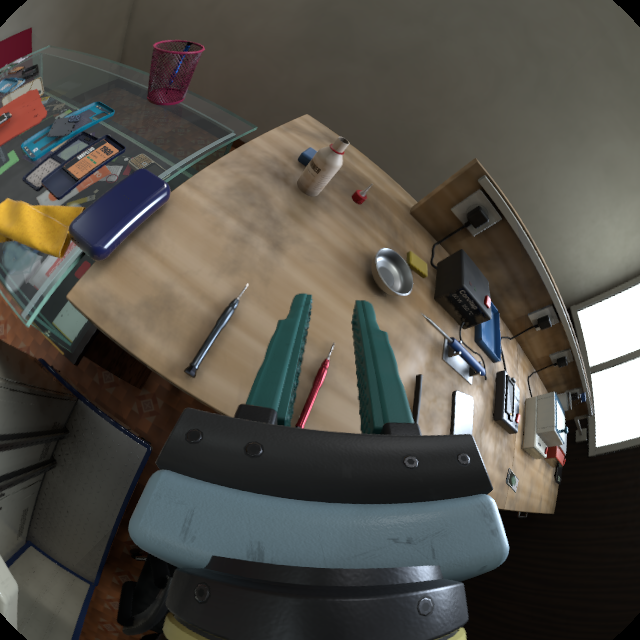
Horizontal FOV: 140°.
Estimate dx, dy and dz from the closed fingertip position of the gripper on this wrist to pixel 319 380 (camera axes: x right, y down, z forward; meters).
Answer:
(-0.009, 0.072, 0.108)

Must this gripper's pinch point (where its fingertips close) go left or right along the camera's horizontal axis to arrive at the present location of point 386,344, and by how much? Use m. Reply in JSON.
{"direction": "right", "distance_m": 0.023}

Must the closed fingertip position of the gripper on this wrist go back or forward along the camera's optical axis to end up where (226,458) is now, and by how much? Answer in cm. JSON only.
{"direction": "back", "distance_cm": 11.8}

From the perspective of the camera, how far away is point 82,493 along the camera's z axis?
1.674 ft

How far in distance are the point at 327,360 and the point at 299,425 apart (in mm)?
80

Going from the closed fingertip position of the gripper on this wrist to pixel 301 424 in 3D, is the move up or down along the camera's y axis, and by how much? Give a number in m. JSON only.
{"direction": "down", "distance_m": 0.113}

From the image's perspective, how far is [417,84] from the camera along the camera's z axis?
915 mm

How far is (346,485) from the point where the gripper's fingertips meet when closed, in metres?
0.127

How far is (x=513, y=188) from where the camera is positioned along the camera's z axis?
113.4 centimetres

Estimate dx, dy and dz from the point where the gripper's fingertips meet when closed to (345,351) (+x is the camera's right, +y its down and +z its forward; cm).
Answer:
(2.3, 4.6, 15.0)

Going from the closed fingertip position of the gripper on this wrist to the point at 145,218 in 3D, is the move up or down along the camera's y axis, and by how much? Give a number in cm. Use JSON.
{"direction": "up", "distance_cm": 10.2}

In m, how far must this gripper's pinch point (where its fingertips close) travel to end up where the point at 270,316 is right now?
0.129

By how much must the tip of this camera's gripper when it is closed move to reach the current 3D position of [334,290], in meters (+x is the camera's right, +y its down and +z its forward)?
(0.011, -0.031, 0.172)

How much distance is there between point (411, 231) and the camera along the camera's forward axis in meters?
0.507

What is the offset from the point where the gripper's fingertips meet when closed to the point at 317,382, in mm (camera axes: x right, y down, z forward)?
(-11, 74, 106)

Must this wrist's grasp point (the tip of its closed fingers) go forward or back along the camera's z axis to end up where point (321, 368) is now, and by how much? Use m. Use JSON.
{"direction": "forward", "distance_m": 0.116}

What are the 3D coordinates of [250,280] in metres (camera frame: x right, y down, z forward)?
(-0.078, -0.044, 0.283)

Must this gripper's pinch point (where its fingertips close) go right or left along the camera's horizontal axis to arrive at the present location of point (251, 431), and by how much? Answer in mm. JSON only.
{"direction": "left", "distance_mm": 25}
